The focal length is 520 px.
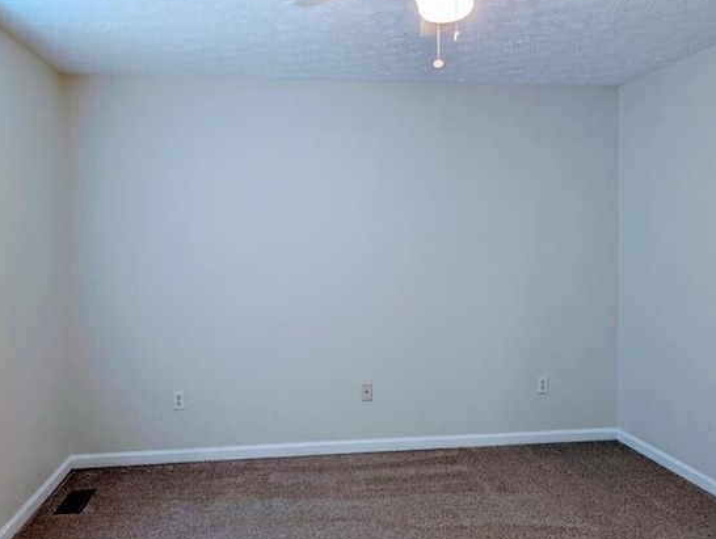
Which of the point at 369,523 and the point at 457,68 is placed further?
the point at 457,68

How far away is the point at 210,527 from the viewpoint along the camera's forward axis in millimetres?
2469

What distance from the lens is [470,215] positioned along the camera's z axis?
339 cm

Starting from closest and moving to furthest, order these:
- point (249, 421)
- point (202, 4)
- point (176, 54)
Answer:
point (202, 4) < point (176, 54) < point (249, 421)

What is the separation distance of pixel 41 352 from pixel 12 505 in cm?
76

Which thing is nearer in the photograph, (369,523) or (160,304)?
(369,523)

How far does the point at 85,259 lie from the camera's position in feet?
10.2

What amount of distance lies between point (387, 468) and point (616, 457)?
4.81 ft

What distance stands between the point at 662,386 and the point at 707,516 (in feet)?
2.59

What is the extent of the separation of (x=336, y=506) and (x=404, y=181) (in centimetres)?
196

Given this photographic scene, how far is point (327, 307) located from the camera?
10.8 feet

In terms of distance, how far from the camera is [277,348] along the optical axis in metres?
3.26

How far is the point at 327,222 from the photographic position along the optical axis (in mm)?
3275

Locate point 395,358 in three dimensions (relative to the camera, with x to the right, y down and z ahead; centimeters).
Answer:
(24, 58, 336)

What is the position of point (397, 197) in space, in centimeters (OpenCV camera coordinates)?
(26, -46, 333)

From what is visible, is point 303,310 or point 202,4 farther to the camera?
point 303,310

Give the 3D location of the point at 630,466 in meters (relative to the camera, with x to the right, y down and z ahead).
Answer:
(1.64, 1.19, 3.12)

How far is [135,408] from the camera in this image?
10.4 ft

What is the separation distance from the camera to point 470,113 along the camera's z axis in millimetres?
3365

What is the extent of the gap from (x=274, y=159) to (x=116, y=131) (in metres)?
0.96

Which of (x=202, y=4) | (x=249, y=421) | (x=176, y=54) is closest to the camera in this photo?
(x=202, y=4)

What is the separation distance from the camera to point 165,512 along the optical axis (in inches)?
103

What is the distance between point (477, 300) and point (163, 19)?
7.88 feet
